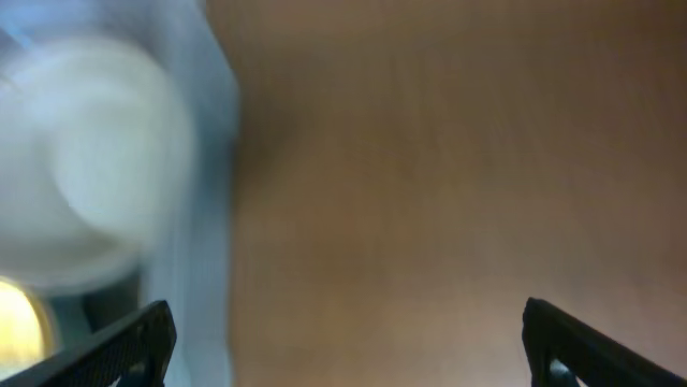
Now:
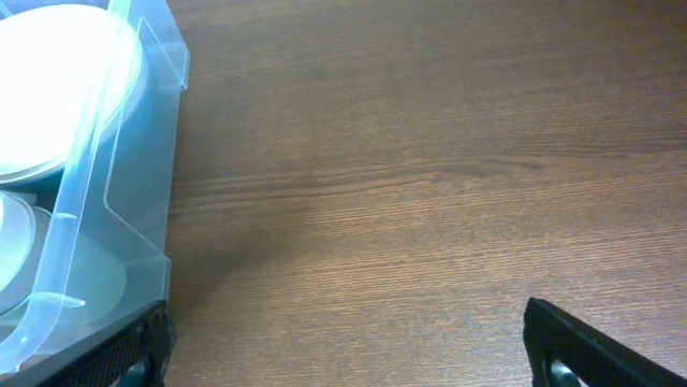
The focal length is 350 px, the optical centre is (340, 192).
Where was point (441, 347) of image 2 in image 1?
out of view
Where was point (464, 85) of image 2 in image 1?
[573, 167]
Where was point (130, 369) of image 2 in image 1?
on the gripper
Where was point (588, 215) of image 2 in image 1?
out of view
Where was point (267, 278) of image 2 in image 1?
out of view
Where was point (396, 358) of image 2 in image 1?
out of view
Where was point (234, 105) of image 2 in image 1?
[295, 163]
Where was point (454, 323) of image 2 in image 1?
out of view
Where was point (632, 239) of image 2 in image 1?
out of view
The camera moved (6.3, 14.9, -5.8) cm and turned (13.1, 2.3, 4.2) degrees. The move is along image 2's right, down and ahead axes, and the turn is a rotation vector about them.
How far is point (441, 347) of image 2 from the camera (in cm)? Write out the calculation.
In image 1: out of view, so can't triangulate
Depth ≈ 26.1 cm
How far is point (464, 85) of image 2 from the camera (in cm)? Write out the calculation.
In image 1: (573, 167)
Lens distortion: small
With the camera's turn undone = (573, 167) rotated by (-13.1, -2.3, -4.2) degrees = (555, 231)
Shift in y = 231 - 85 = 146 px
Pixels from centre = 231 - 192 = 39 px
Depth = (focal length · move down - pixels from centre · move ahead) / shift = (350 · 14.9 - 39 · (-5.8)) / 146 = (5215 - (-226.2)) / 146 = 5441.2 / 146 = 37.3 cm
